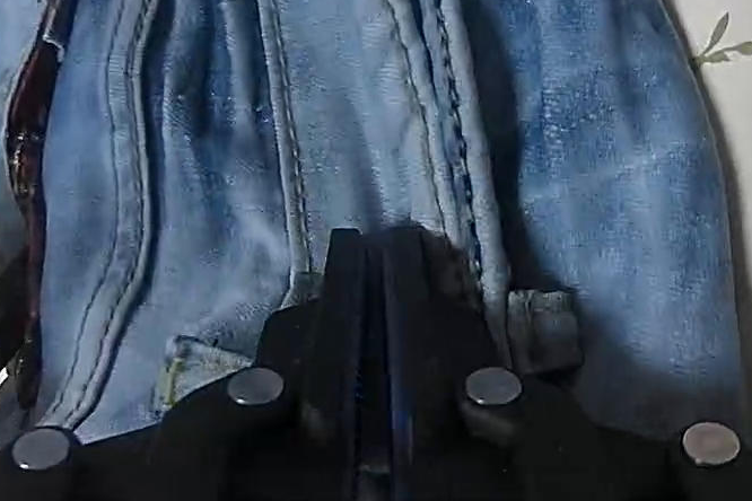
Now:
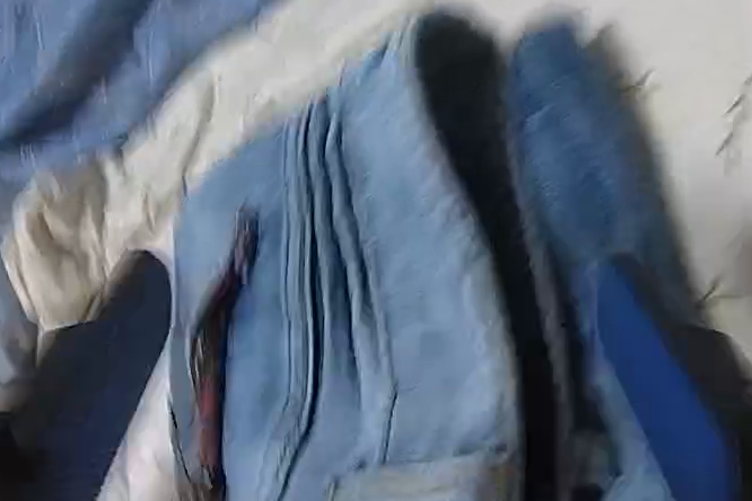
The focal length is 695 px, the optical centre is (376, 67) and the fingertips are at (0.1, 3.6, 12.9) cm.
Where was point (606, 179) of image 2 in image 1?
out of view
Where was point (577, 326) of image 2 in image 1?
[515, 108]
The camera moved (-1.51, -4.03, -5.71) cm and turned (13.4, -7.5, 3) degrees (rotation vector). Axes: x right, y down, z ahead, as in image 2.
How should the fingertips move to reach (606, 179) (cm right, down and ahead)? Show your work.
In image 1: out of view, so can't triangulate
Depth ≈ 17.6 cm
Right of the camera ≈ 6.1 cm
Down from the camera ≈ 3.0 cm
From the fingertips = (right, down, depth) - fingertips = (6.1, 3.0, 17.6) - (0.1, 3.6, 12.9) = (6.0, -0.6, 4.7) cm
Between the fingers? no
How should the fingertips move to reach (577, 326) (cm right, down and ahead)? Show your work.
In image 1: (515, 108)
Lens distortion: too large to triangulate
Depth ≈ 16.2 cm
Right of the camera ≈ 5.1 cm
Down from the camera ≈ 6.5 cm
From the fingertips = (right, down, depth) - fingertips = (5.1, 6.5, 16.2) - (0.1, 3.6, 12.9) = (5.0, 2.9, 3.3) cm
Between the fingers? no
